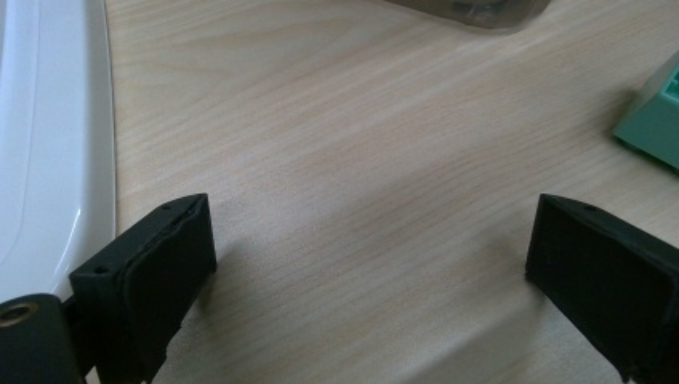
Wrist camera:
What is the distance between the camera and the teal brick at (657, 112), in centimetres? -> About 10.1 centimetres.
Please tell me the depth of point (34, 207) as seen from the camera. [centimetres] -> About 9.7 centimetres.
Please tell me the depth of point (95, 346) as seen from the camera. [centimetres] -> About 6.1 centimetres.
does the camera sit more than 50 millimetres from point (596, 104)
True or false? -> True.
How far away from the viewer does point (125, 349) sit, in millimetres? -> About 61 millimetres.
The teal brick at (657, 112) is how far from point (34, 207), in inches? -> About 7.2 inches.
